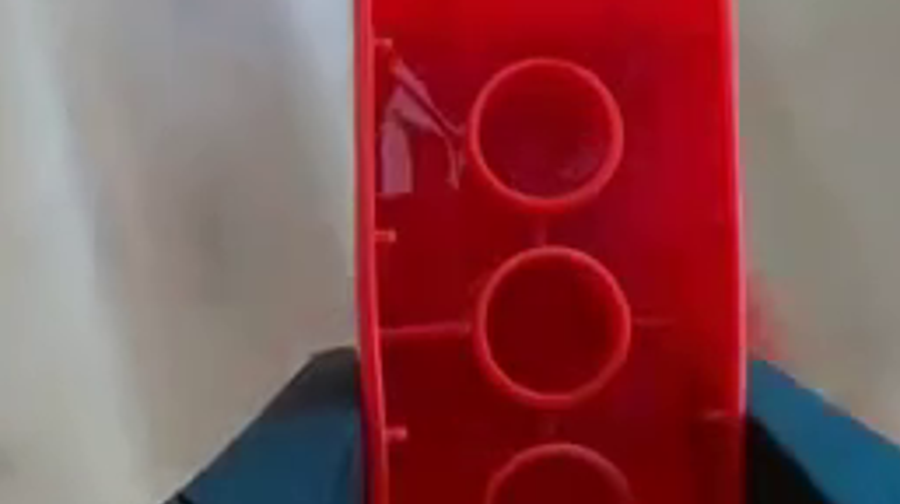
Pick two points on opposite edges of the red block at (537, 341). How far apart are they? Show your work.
True size ≈ 3.1 cm
Endpoints: (362, 345), (740, 338)
Apparent size = √((740 − 362)² + (345 − 338)²) = 378 px
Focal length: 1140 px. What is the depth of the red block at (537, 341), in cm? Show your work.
Depth = focal length × true size / apparent size = 1140 × 3.1 / 378 = 9.3 cm
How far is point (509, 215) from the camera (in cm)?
9.4
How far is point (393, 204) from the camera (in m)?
0.10
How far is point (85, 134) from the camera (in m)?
0.21
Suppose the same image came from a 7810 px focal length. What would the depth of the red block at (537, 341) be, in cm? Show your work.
Depth = focal length × true size / apparent size = 7810 × 3.1 / 378 = 64.1 cm
